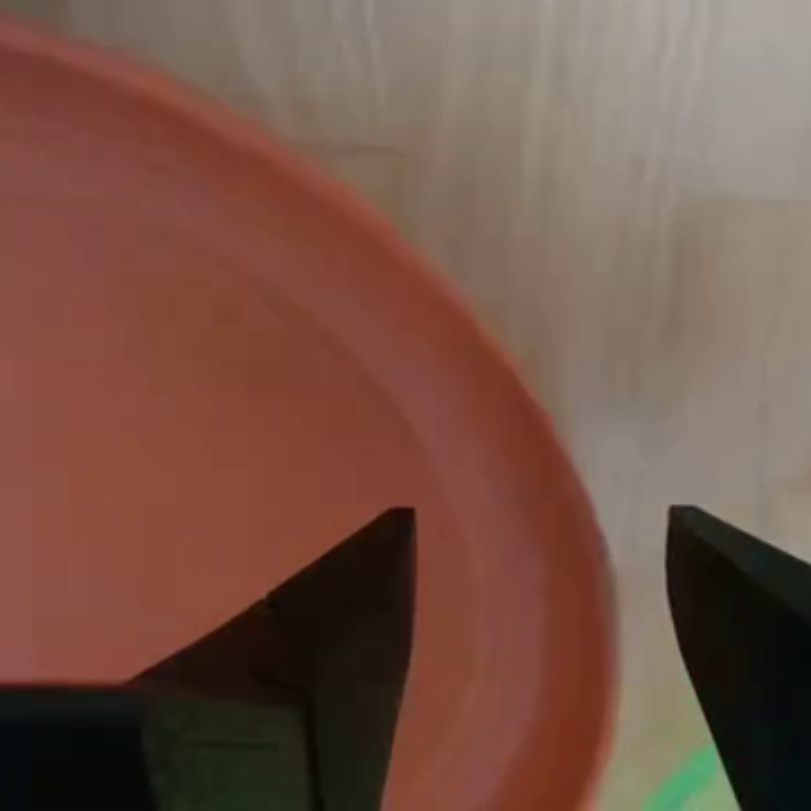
Which way and how far, on each of its three axes, should the hand travel to reach the orange plate at pixel (116, 363) (cm)? Left 6.7 cm, up 2.2 cm, forward 1.6 cm.
